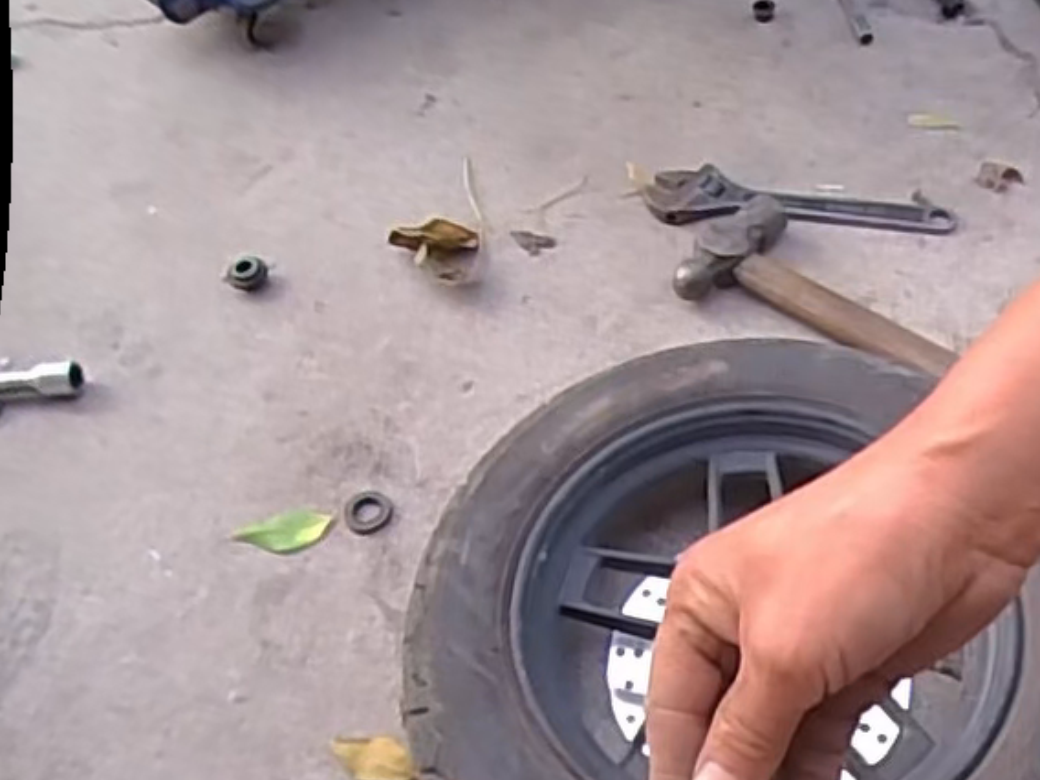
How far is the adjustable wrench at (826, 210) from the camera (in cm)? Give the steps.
Opposite edges: (642, 198), (946, 210)
Real size parallel to the image plane ≈ 24.1 cm
Size in the image = sqrt((946 - 642)^2 + (210 - 198)^2) = 304 px
Focal length ≈ 1110 px
Distance = focal length * real size / size in the image = 1110 * 24.1 / 304 = 88.0 cm
